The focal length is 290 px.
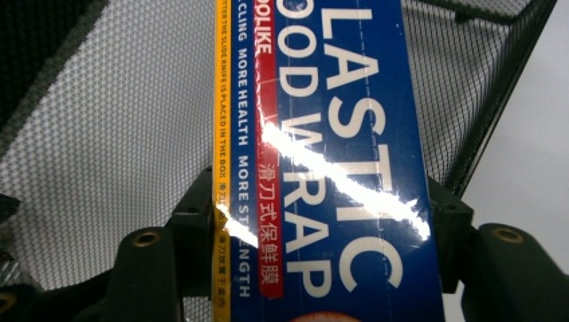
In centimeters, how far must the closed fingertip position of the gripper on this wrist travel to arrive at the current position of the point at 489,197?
15.1

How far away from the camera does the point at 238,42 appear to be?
73 mm

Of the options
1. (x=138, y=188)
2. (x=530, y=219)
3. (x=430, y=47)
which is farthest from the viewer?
(x=138, y=188)

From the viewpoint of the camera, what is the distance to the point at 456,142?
0.202 meters

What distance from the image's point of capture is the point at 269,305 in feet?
0.202

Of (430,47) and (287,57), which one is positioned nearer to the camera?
(287,57)

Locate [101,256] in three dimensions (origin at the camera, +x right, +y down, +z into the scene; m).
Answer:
(-0.155, 0.082, 0.246)

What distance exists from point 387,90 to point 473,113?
17.2 centimetres

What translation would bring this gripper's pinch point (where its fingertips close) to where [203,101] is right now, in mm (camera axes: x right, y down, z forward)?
(-80, -59, 145)

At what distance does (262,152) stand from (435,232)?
0.147 feet

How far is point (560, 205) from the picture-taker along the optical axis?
0.183 meters

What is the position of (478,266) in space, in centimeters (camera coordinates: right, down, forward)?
(4.1, 2.2, 6.1)

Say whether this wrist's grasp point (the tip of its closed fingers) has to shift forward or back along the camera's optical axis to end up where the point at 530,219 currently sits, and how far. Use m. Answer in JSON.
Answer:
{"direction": "forward", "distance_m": 0.072}

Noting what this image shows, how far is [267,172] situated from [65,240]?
0.268 m

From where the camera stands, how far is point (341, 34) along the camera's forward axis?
7.3 centimetres

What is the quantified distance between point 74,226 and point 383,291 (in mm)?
280

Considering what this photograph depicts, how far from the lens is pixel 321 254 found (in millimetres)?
64

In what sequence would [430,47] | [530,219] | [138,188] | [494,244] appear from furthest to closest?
[138,188] > [430,47] > [530,219] > [494,244]

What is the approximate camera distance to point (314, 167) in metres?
0.068

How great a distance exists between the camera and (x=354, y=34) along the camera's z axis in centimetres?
7.3

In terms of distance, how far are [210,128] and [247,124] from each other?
18.8 centimetres

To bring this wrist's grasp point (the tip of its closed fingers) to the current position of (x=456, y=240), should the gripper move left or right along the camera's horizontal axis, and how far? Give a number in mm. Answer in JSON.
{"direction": "right", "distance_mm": 33}

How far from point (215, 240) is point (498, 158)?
0.681ft

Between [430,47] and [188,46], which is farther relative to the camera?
[188,46]

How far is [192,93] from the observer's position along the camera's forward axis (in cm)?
26.1

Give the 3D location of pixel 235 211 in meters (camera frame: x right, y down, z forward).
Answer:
(-0.011, 0.012, 0.067)

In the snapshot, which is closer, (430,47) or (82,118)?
(430,47)
